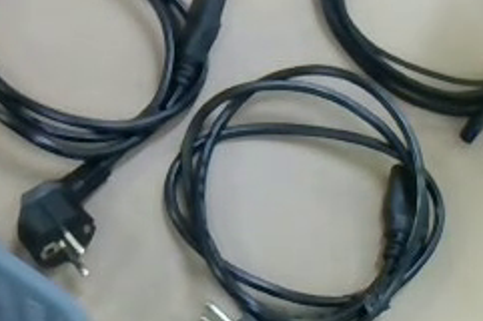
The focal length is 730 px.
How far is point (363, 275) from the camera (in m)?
0.421
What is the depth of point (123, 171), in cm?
40.5
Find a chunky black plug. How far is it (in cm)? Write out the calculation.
Pixel: (55, 227)
Opposite edges: (20, 205), (92, 221)
Apparent size = √((92 − 20)² + (221 − 205)²) = 74 px
True size ≈ 3.9 cm
Distance = focal length × true size / apparent size = 730 × 3.9 / 74 = 38.5 cm
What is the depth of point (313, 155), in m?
0.435
